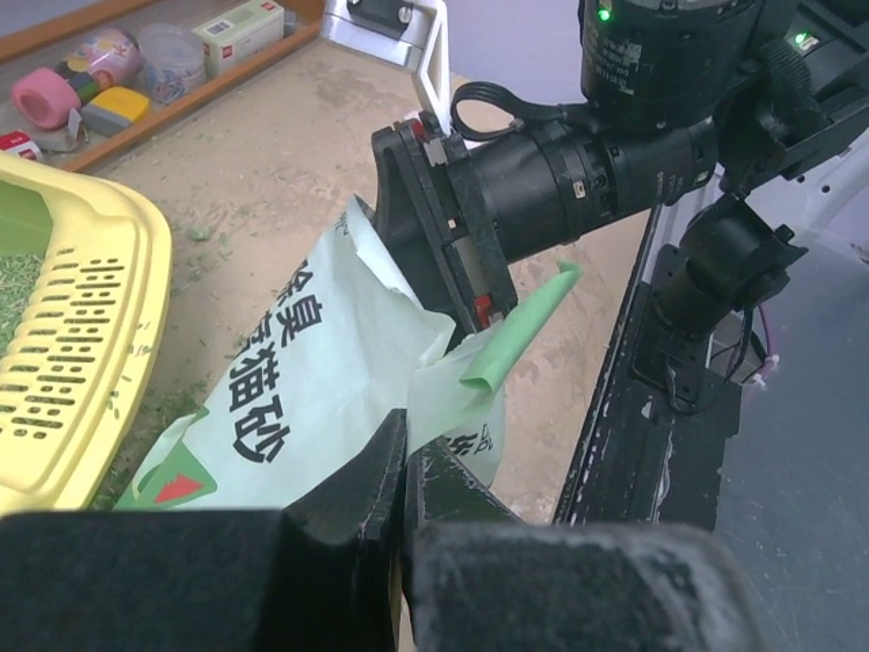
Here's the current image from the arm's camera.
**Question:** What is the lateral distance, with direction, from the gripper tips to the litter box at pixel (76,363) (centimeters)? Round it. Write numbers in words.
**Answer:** Left: nineteen centimetres.

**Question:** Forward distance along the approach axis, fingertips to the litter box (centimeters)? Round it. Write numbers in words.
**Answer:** Ten centimetres.

